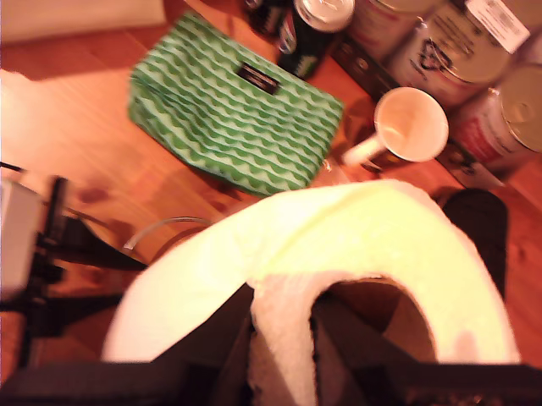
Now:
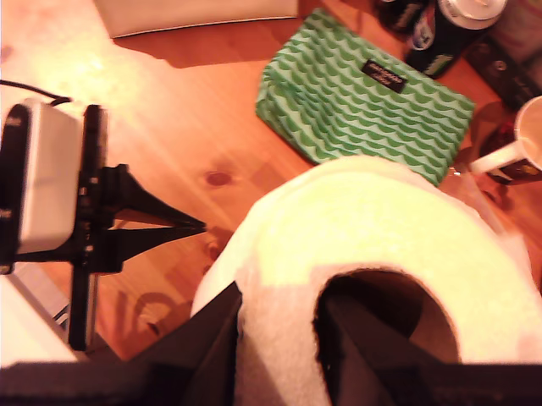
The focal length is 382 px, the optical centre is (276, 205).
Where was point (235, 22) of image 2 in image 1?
[98, 29]
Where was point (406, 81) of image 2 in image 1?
[278, 83]
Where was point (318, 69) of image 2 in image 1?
[190, 71]
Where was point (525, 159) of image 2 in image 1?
[387, 149]
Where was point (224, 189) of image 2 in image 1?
[101, 206]
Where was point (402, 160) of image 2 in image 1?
[275, 159]
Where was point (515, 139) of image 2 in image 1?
[376, 132]
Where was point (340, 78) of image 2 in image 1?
[213, 80]
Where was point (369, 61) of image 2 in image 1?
[242, 63]
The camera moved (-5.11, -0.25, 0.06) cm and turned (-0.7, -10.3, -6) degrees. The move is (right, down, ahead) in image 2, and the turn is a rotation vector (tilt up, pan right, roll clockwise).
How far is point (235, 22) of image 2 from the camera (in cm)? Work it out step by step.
In image 1: (98, 29)
Lens distortion: small
Without the rotation = (98, 29) rotated by (0.7, 10.3, 6) degrees = (193, 21)
Parallax in x = 193 - 235 = -42 px
Pixels from centre = 193 - 276 = -83 px
Depth = (focal length × move right - pixels from centre × move ahead) / parallax = (382 × (-5.11) - (-83) × 0.06) / (-42) = (-1952.02 - (-4.98)) / (-42) = -1947.04 / (-42) = 46.4 cm
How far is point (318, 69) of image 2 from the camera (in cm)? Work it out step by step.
In image 1: (190, 71)
Lens distortion: small
Without the rotation = (190, 71) rotated by (0.7, 10.3, 6) degrees = (274, 64)
Parallax in x = 274 - 318 = -44 px
Pixels from centre = 274 - 276 = -2 px
Depth = (focal length × move right - pixels from centre × move ahead) / parallax = (382 × (-5.11) - (-2) × 0.06) / (-44) = (-1952.02 - (-0.12)) / (-44) = -1951.9 / (-44) = 44.4 cm
